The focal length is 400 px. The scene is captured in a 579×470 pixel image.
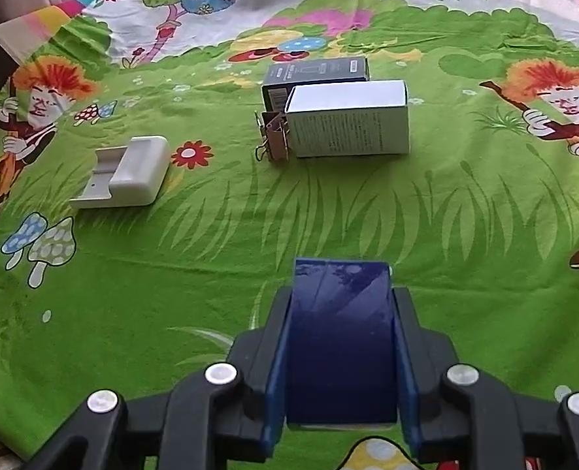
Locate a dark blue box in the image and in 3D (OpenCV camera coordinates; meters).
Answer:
(340, 341), at (0.013, 0.028, 0.101)

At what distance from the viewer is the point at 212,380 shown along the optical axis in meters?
0.080

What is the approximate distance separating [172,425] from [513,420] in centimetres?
6.3

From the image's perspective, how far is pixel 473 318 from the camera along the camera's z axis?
191 mm

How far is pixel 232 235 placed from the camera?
0.853 ft

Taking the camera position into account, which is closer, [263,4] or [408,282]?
[408,282]

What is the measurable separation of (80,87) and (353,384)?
528 mm

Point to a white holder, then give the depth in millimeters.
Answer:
[129, 172], 284 millimeters

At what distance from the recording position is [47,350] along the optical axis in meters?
0.227

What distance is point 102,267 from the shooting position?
0.862 ft

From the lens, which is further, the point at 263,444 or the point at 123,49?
the point at 123,49

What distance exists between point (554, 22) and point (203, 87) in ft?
1.362

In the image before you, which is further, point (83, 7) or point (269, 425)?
point (83, 7)

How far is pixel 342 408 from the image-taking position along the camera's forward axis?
98 millimetres

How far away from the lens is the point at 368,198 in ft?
0.837

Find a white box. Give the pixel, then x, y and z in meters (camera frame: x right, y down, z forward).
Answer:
[347,118], at (0.038, -0.077, 0.257)

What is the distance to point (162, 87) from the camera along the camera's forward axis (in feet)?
1.346

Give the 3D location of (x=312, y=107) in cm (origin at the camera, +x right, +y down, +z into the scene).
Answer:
(1.5, -8.5, 26.0)

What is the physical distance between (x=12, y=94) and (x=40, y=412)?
406 mm

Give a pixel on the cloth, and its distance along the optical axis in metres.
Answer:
(566, 244), 0.200 metres

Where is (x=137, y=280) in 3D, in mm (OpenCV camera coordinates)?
(-101, 31, 252)
